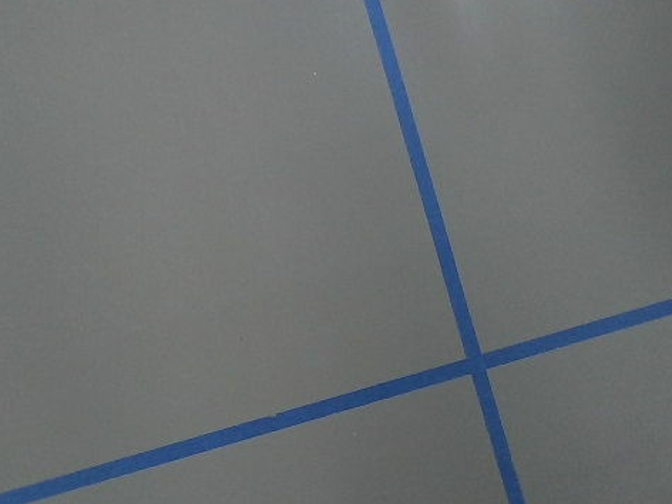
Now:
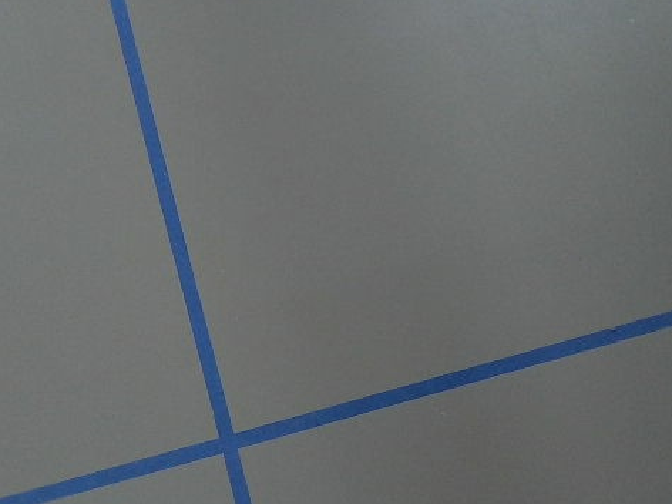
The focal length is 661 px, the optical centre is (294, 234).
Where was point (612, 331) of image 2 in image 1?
[270, 419]
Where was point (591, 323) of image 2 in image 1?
[247, 411]
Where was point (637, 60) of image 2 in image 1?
[318, 120]
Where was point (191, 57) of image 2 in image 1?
out of view
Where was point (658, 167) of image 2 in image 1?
[334, 239]
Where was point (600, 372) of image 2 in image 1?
[253, 464]
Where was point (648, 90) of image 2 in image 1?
[329, 153]
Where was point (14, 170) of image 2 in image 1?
out of view
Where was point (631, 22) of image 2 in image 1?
[315, 76]
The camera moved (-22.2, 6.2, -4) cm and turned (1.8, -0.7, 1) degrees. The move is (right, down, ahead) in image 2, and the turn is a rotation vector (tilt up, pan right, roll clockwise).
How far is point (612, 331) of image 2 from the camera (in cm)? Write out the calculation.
Same point in image 1: (270, 419)
Lens distortion: small
Without the rotation = (270, 419) rotated by (-1.8, 0.7, -1) degrees = (281, 442)
Parallax in x = 281 - 612 = -331 px
Pixels from centre = 281 - 294 = -13 px
Depth = (focal length * move right - pixels from centre * move ahead) / parallax = (661 * (-22.2) - (-13) * (-4)) / (-331) = (-14674.2 - 52) / (-331) = -14726.2 / (-331) = 44.5 cm
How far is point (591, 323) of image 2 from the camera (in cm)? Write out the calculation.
Same point in image 1: (247, 411)
Lens distortion: small
Without the rotation = (247, 411) rotated by (-1.8, 0.7, -1) degrees = (258, 434)
Parallax in x = 258 - 591 = -333 px
Pixels from centre = 258 - 294 = -36 px
Depth = (focal length * move right - pixels from centre * move ahead) / parallax = (661 * (-22.2) - (-36) * (-4)) / (-333) = (-14674.2 - 144) / (-333) = -14818.2 / (-333) = 44.5 cm
